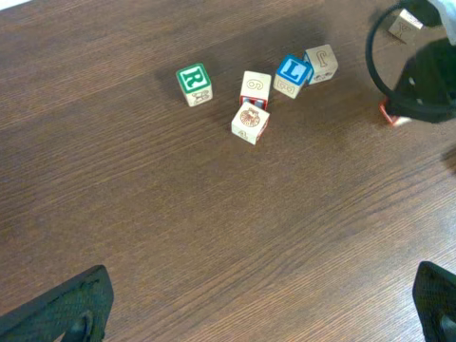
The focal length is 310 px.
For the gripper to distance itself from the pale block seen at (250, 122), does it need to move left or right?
Right.
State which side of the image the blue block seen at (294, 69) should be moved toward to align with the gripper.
Left.
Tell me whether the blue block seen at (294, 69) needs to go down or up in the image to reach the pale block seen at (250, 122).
Down.
